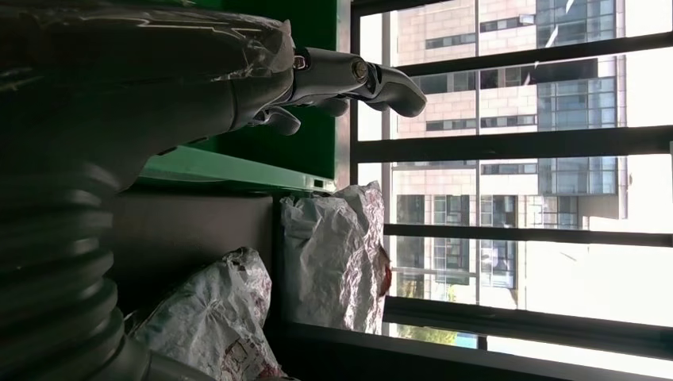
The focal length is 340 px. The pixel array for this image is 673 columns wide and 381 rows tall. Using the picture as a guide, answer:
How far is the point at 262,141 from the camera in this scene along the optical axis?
35.9 cm

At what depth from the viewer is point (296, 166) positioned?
0.35 meters

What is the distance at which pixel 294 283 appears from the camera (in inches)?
14.78

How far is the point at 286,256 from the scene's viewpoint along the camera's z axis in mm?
379

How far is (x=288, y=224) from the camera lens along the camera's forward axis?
383 millimetres

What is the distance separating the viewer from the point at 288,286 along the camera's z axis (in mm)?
375
